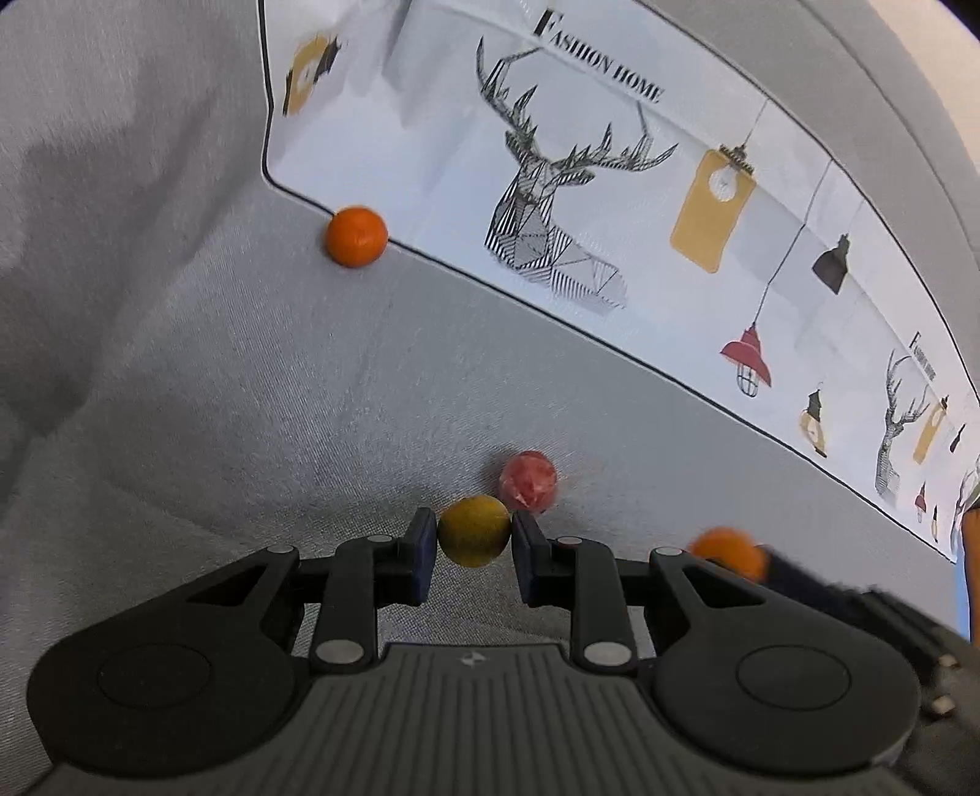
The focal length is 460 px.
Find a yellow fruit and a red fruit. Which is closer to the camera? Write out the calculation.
Yellow fruit: at (474, 526), depth ≈ 13.9 cm
Red fruit: at (528, 479), depth ≈ 21.5 cm
Comparison: 13.9 < 21.5
Answer: yellow fruit
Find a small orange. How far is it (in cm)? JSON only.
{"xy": [355, 236], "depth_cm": 23.9}
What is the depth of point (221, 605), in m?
0.071
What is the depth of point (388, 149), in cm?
30.4
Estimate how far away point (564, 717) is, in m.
0.048
